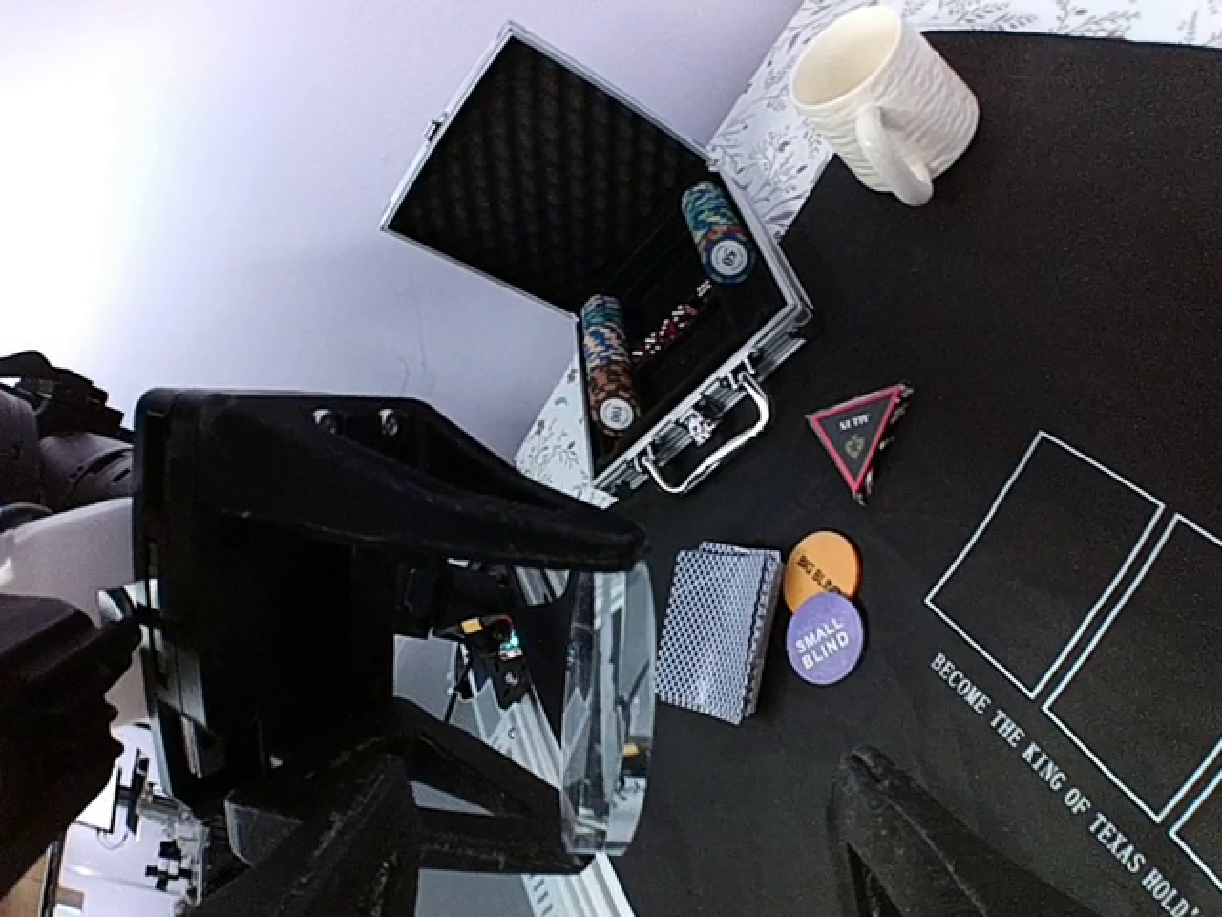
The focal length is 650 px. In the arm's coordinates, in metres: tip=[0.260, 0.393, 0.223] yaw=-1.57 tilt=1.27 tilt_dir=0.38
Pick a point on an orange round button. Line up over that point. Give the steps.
Orange round button: pixel (825, 564)
Where the gripper would land: (623, 788)
Gap right in the picture ≈ -0.078 m, after correcting for the viewing angle (in raw pixels, the point is right of the landing spot)
Gap up in the picture ≈ 0.134 m
Picture right, in the arm's axes = (cos(yaw), sin(yaw)) = (cos(-1.57), sin(-1.57)) = (0.001, -1.000)
Picture up, in the arm's axes = (-sin(yaw), cos(yaw)) = (1.000, 0.001)
Move = gap right × picture right + gap up × picture up = -0.078 × (0.001, -1.000) + 0.134 × (1.000, 0.001) = (0.134, 0.078) m
Goal = tip + move = (0.260, 0.393) + (0.134, 0.078) = (0.394, 0.471) m
Distance to move = √(0.134² + 0.078²) = 0.155 m
Lined up before moving (within 0.02 m)? 0.155 ≥ 0.02, so no
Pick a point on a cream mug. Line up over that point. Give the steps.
Cream mug: pixel (881, 94)
Where the gripper would land: (623, 788)
Gap right in the picture ≈ 0.084 m
Gap up in the picture ≈ 0.327 m
Picture right, in the arm's axes = (cos(yaw), sin(yaw)) = (cos(-1.57), sin(-1.57)) = (0.001, -1.000)
Picture up, in the arm's axes = (-sin(yaw), cos(yaw)) = (1.000, 0.001)
Move = gap right × picture right + gap up × picture up = 0.084 × (0.001, -1.000) + 0.327 × (1.000, 0.001) = (0.327, -0.084) m
Goal = tip + move = (0.260, 0.393) + (0.327, -0.084) = (0.587, 0.309) m
Distance to move = √(0.327² + (-0.084)²) = 0.338 m
Lined up before moving (within 0.02 m)? 0.338 ≥ 0.02, so no
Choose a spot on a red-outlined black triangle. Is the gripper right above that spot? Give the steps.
Red-outlined black triangle: pixel (884, 400)
Where the gripper would land: (623, 788)
Gap right in the picture ≈ -0.016 m, after correcting for the viewing angle (in raw pixels, the point is right of the landing spot)
Gap up in the picture ≈ 0.201 m
Picture right, in the arm's axes = (cos(yaw), sin(yaw)) = (cos(-1.57), sin(-1.57)) = (0.001, -1.000)
Picture up, in the arm's axes = (-sin(yaw), cos(yaw)) = (1.000, 0.001)
Move = gap right × picture right + gap up × picture up = -0.016 × (0.001, -1.000) + 0.201 × (1.000, 0.001) = (0.201, 0.016) m
Goal = tip + move = (0.260, 0.393) + (0.201, 0.016) = (0.461, 0.409) m
Distance to move = √(0.201² + 0.016²) = 0.202 m
Lined up (within 0.02 m)? 0.202 ≥ 0.02, so no
